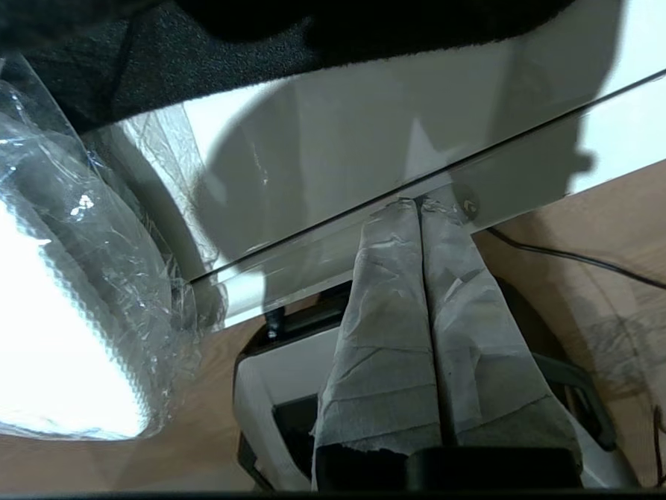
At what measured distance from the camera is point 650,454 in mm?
843

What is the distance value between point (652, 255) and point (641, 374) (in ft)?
0.754

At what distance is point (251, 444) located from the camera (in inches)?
30.60

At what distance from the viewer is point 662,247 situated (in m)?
0.665

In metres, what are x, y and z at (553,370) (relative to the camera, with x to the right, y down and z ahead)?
(0.276, 0.151, 0.582)

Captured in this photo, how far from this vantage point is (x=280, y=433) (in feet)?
2.386

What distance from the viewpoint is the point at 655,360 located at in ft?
2.468

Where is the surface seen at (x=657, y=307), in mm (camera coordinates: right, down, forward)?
(506, 91, 709)

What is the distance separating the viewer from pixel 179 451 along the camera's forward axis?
4.132 ft

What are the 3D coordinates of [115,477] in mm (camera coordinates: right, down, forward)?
(-601, 632, 1399)

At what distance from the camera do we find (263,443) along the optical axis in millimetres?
750

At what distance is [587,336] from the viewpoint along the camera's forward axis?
2.497 ft

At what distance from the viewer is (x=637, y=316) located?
0.724 m

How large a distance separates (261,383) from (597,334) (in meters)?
0.538
